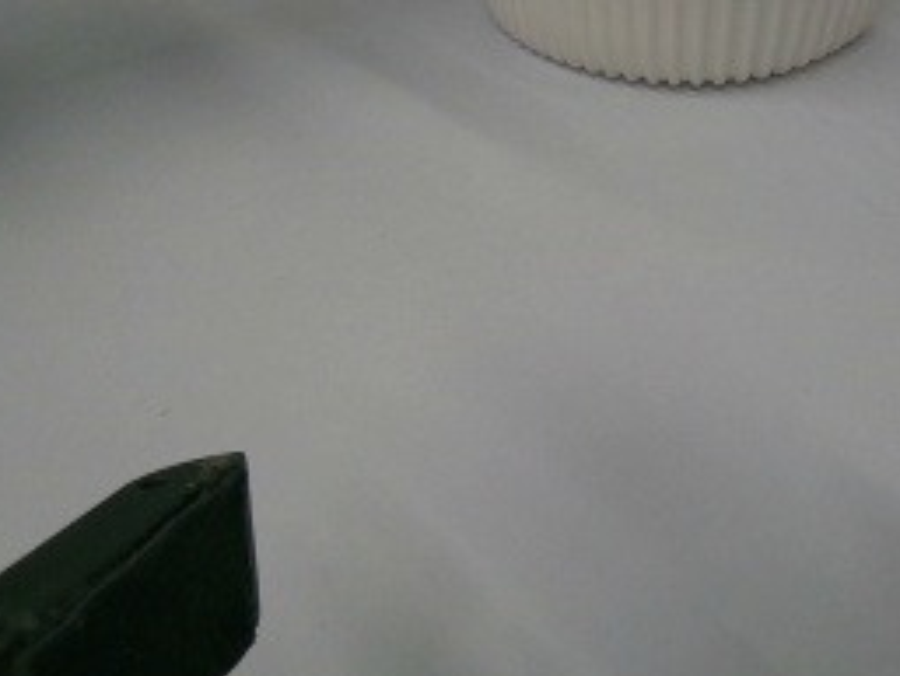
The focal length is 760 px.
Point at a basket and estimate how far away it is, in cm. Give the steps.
Position in the image: (684, 36)
Edge pixels: (523, 43), (849, 43)
Span in the image = 849 - 523 = 326 px
Physical span ~ 10.7 cm
Distance from the camera = focal length * physical span / span in the image = 760 * 10.7 / 326 = 24.9 cm
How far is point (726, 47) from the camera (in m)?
0.230
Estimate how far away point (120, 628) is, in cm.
6.1
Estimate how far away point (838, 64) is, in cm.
24.6
